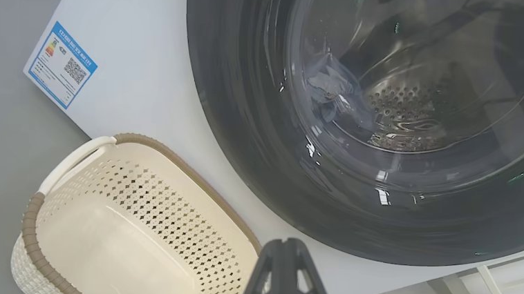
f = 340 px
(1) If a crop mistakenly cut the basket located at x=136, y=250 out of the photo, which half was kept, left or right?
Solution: Right
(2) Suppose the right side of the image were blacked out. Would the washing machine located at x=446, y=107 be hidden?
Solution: Yes
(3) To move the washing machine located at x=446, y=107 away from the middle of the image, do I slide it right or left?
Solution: Right
